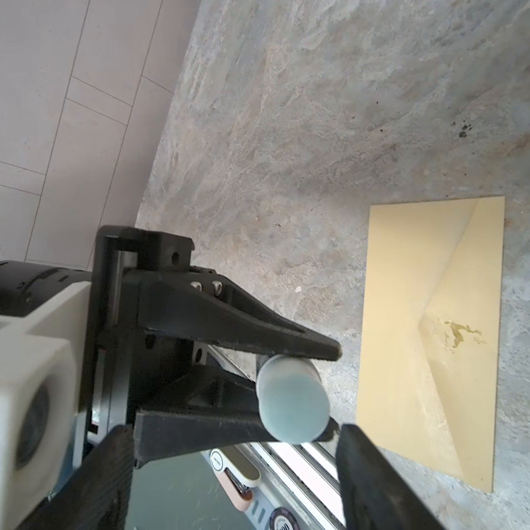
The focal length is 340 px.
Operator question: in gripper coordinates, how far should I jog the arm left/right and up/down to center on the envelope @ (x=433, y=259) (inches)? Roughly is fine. It's 8 in to the right and 2 in down in the gripper's frame.
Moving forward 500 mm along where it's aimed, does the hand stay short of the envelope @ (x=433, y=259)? no
